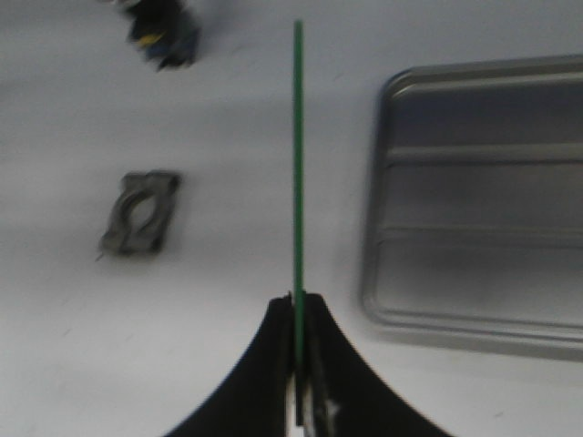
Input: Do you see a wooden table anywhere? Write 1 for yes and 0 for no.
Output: 0
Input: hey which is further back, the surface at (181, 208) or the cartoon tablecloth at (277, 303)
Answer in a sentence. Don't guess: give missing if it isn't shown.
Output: missing
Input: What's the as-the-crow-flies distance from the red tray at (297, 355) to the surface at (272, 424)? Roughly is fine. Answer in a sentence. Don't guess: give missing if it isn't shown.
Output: missing
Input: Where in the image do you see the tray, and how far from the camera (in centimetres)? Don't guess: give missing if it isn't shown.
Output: (483, 201), 24 centimeters
